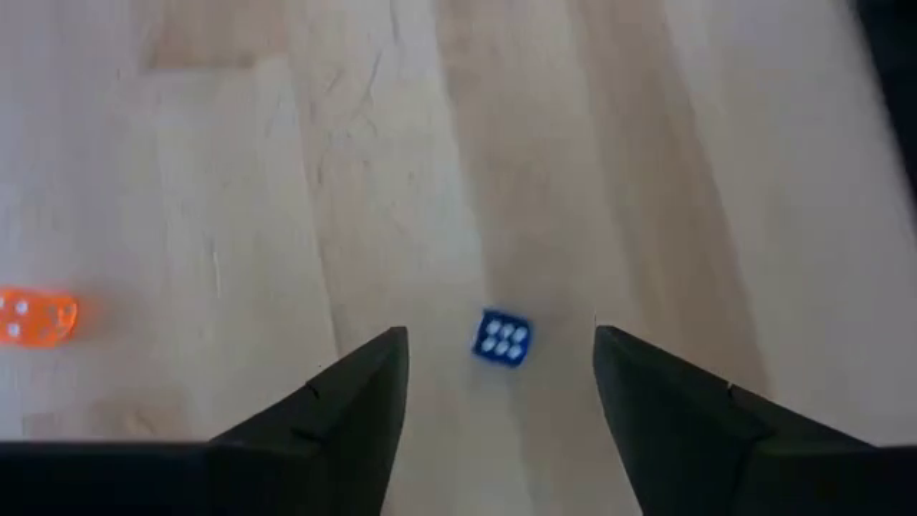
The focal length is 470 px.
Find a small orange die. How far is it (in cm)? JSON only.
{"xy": [35, 316], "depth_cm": 12.8}
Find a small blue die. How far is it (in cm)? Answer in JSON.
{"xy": [500, 340], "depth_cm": 13.5}
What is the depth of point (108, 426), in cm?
12.9
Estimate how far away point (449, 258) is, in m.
0.14
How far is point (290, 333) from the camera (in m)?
0.14
